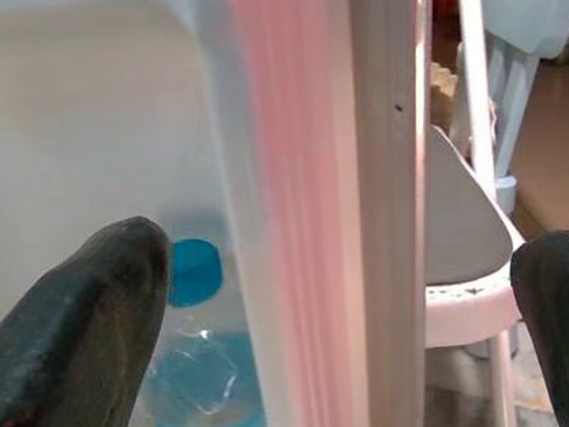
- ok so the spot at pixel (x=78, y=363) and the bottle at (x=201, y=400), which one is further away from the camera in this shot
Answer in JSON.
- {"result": "bottle at (x=201, y=400)"}
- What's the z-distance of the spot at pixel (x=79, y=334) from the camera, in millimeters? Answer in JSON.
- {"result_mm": 66}
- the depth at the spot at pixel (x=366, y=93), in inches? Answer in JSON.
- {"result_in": 7.9}
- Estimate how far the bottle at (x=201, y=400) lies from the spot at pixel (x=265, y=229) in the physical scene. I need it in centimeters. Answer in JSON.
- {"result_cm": 10.3}
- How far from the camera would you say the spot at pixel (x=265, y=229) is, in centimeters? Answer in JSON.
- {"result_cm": 15.9}
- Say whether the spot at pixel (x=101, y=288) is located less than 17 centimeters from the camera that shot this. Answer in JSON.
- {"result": true}
